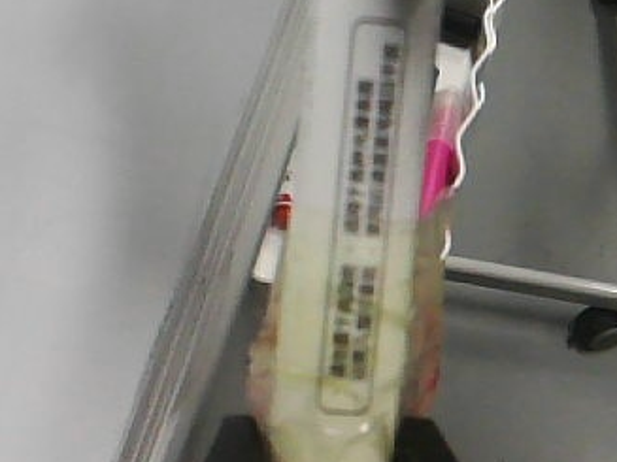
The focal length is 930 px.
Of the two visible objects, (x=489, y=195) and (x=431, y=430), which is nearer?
(x=431, y=430)

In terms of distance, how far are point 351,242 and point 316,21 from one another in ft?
0.08

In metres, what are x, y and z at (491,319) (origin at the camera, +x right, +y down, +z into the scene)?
(0.211, 0.102, 1.067)

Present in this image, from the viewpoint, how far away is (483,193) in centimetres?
113.2

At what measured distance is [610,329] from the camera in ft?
3.40

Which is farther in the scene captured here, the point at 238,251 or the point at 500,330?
the point at 500,330

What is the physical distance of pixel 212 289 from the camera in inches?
9.65

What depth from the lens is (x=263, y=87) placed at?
0.883 feet

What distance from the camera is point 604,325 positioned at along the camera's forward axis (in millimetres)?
1043

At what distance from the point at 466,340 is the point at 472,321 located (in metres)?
0.02

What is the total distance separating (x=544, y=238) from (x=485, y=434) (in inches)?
9.72

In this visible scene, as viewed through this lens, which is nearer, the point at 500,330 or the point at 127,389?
the point at 127,389

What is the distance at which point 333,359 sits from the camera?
10.0cm

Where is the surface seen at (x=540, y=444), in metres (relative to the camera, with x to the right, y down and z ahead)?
(0.252, 0.231, 1.008)

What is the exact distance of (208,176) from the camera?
0.827 feet

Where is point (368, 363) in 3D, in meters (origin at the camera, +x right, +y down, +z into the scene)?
(0.007, 0.014, 0.100)

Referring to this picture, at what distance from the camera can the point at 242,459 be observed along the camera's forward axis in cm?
9.9

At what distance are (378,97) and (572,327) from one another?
102.0cm

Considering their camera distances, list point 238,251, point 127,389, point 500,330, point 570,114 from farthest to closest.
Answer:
point 570,114
point 500,330
point 238,251
point 127,389

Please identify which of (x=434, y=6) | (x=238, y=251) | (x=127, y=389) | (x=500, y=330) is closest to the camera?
(x=434, y=6)

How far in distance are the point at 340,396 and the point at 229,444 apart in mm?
14

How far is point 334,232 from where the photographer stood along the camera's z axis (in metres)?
0.10

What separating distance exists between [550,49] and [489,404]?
49.4 centimetres
